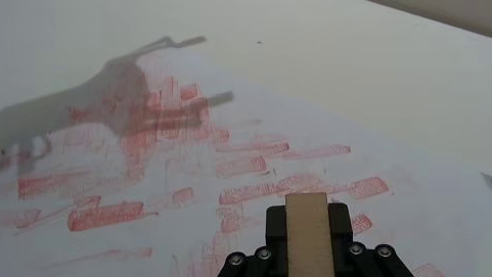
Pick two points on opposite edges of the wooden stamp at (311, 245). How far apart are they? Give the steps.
Actual size ≈ 1.6 cm
Edges: (288, 247), (331, 244)
Size in pixels = √((331 - 288)² + (247 - 244)²) = 43 px
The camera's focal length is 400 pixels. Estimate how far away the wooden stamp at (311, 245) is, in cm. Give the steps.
Depth = focal length · actual size / size in pixels = 400 · 1.6 / 43 = 14.9 cm
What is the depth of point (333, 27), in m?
0.35
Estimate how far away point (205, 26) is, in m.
0.37
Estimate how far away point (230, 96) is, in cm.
29.9
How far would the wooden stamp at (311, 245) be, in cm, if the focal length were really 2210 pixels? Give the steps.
Depth = focal length · actual size / size in pixels = 2210 · 1.6 / 43 = 82.2 cm
